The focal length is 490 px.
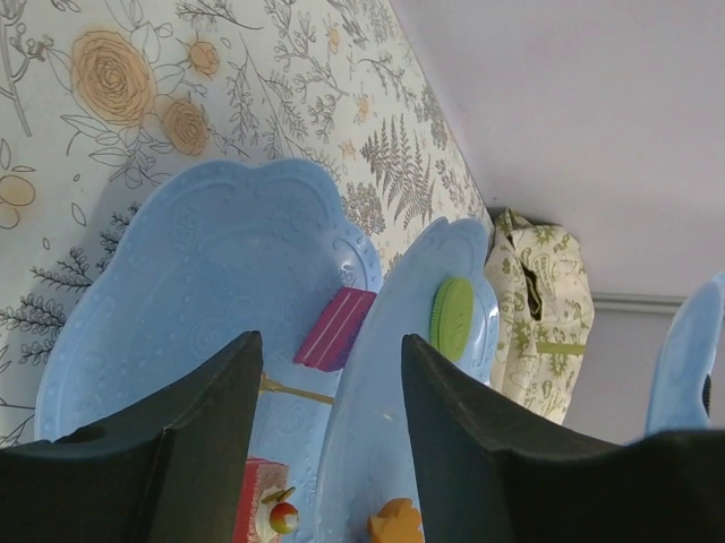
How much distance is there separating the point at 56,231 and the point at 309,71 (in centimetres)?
20.2

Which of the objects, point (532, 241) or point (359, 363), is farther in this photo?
point (532, 241)

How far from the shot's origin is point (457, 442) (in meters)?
0.079

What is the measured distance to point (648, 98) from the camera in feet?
1.612

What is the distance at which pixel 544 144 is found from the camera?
1.942ft

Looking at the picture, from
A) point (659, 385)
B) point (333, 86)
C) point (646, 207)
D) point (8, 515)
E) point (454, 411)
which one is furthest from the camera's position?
point (646, 207)

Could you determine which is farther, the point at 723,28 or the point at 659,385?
the point at 723,28

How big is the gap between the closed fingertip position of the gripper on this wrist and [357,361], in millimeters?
27

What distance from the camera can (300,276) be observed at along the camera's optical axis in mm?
305

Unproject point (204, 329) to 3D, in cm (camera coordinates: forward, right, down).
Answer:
(24.0, -7.9, 2.9)

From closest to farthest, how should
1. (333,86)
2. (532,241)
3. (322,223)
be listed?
(322,223), (333,86), (532,241)

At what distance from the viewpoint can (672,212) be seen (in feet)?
2.159

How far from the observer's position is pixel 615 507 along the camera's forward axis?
4.2cm

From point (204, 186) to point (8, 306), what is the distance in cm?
9.3

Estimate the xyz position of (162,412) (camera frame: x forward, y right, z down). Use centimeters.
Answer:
(8.1, -3.4, 2.4)

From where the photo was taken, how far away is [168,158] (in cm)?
22.8

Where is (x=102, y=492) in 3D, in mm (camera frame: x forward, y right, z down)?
(48, -27, 23)

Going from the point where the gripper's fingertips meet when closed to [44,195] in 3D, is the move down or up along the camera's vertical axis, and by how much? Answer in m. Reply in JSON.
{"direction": "up", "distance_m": 0.050}

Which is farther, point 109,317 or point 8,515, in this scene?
point 109,317

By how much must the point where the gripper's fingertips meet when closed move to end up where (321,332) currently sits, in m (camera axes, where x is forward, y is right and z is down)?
(0.160, -0.017, 0.018)

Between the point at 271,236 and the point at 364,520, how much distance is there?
6.12 inches

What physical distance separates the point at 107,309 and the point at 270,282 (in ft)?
0.365

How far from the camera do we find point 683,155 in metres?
0.554

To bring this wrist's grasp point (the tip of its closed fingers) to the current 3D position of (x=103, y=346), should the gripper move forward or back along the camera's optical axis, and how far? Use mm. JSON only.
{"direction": "forward", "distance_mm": 30}

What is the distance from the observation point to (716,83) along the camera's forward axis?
0.457 meters

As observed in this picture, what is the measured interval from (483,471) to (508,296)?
24.24 inches

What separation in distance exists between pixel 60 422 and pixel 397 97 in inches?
14.64
